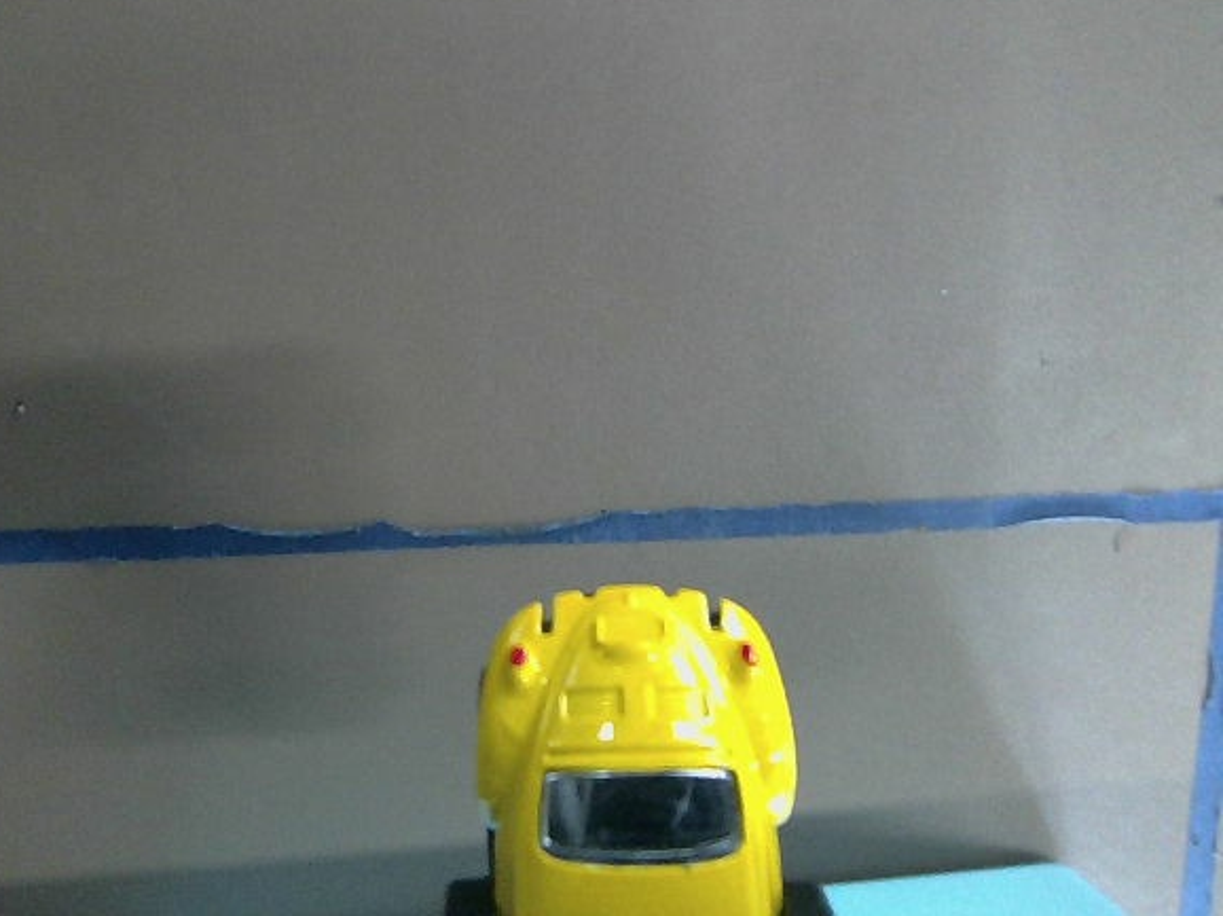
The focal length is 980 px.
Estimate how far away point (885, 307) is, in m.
0.28
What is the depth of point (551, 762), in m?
0.15
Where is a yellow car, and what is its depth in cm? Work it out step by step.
Pixel: (637, 737)
Opposite edges: (479, 750), (794, 750)
Span in pixels = 794 − 479 = 315 px
Physical span ≈ 5.0 cm
Distance from the camera = focal length × physical span / span in pixels = 980 × 5.0 / 315 = 15.6 cm
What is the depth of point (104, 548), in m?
0.27
